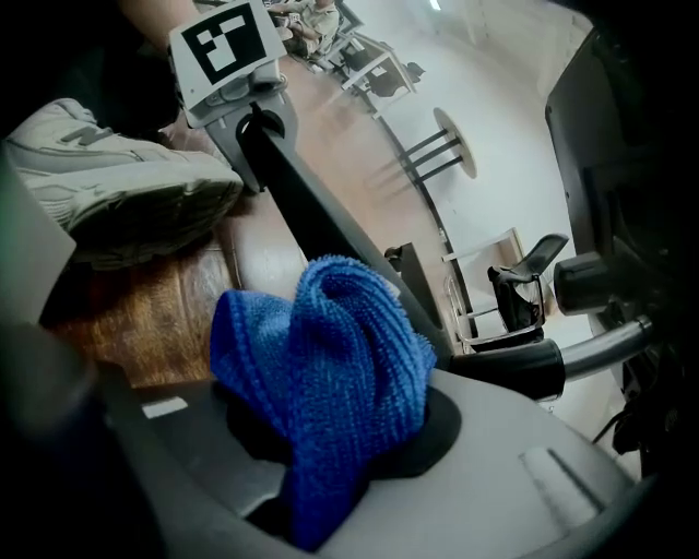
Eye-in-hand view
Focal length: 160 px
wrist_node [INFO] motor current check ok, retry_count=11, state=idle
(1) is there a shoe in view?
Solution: Yes, on the left.
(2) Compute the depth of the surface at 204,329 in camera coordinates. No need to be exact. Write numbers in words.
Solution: Thirteen centimetres
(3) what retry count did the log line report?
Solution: The log reported a retry count of 11.
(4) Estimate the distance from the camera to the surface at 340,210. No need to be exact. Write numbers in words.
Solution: Fourteen centimetres
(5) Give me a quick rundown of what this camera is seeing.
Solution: A tilted wide-angle view looks past a crumpled piece of blue fabric on a grey and black surface, with a sneaker and a black-and-white square marker at the upper left. Behind that is a room with a brown floor, pale walls, chairs and a small round table, and part of a seated person shows at the top.
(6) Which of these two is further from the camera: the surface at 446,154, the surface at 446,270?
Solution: The surface at 446,154
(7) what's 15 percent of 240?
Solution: 15 percent of 240 is 36.
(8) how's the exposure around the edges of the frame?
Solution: Much of the border is very dark, especially the corners, while the room in the background is bright.
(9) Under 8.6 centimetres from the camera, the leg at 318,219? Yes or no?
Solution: No
